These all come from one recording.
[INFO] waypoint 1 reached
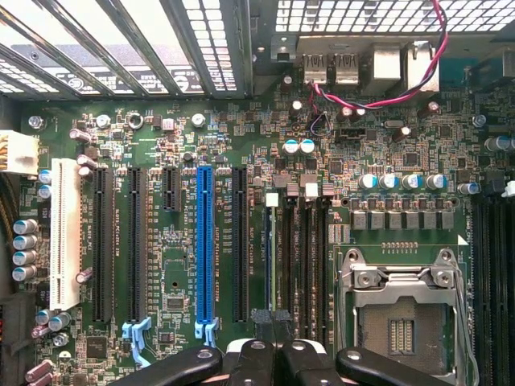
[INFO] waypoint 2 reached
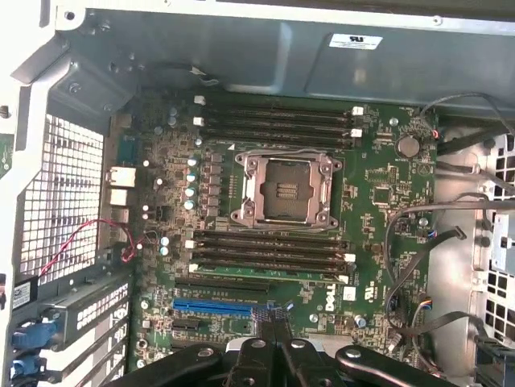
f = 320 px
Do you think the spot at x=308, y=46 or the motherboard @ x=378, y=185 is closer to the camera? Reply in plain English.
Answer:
It looks like the spot at x=308, y=46 is nearer.
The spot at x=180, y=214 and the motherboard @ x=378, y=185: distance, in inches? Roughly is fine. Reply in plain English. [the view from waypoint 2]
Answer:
About 8in, straight-line.
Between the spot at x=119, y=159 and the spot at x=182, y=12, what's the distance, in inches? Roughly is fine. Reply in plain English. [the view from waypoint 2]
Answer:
It comes to 7in.
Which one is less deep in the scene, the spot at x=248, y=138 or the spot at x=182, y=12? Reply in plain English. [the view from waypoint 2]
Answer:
I'd say the spot at x=182, y=12.
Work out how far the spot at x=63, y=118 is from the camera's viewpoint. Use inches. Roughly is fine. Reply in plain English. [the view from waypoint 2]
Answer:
Estimated at 9in.
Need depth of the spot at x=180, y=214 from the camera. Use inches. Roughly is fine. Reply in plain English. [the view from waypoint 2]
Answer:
12in, roughly.
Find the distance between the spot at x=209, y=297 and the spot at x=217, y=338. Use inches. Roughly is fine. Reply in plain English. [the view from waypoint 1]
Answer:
Close to 1in.
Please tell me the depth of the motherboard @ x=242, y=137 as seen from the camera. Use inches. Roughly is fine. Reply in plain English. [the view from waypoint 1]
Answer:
The motherboard @ x=242, y=137 sits about 8in away.
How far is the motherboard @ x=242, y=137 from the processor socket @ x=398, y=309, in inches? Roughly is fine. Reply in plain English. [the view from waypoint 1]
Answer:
Best guess: 5in.
